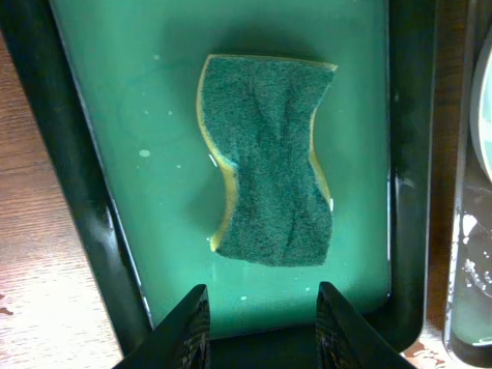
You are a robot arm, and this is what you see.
What vertical offset, in the gripper frame, lies between the green tray at column 395, row 313 and the gripper's approach axis (centimetres)? Format: JSON Positive means down.
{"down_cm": 11.4}
gap between jaw tips and the sponge at column 261, row 92 (centimetres)? Format: JSON
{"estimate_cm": 10.8}
how much to nudge the hand left or right for the green tray at column 395, row 313
Use centimetres. Format: JSON Positive means left.
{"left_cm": -9.2}
What distance is the green tray at column 395, row 313 from the camera at (centimetres)? Format: JSON
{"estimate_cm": 23.6}
